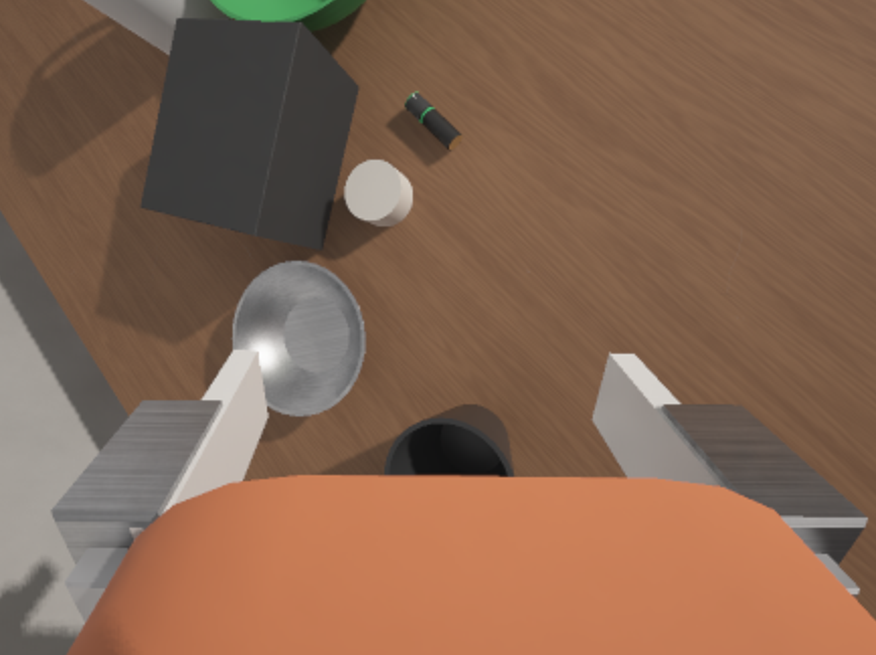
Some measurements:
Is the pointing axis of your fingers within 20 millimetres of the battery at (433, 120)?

No

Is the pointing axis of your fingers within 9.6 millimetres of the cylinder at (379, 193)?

No

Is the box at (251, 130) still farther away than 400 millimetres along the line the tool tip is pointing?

No

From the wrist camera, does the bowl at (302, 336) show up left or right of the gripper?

left

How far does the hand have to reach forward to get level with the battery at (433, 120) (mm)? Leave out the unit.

242

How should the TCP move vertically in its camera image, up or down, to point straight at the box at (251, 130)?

up

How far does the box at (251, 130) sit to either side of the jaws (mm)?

left by 103

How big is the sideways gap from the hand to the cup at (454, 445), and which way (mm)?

right by 33

